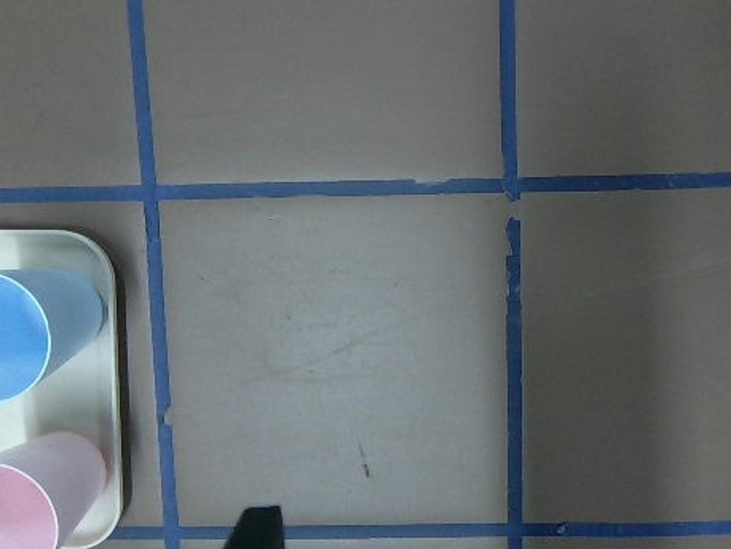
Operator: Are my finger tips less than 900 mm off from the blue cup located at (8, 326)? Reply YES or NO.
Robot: YES
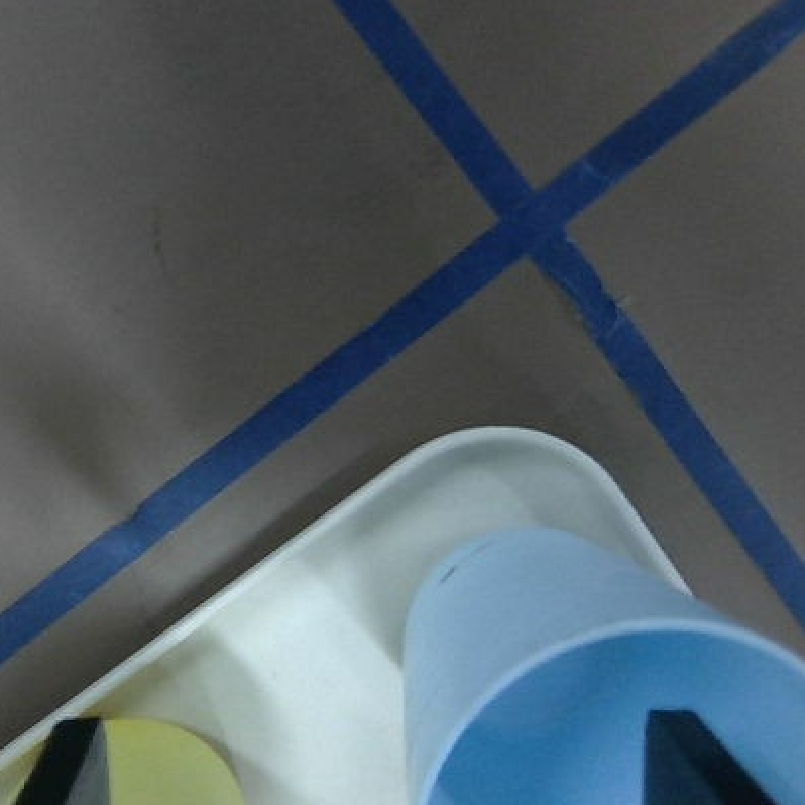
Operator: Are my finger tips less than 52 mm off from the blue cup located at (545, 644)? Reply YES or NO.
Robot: YES
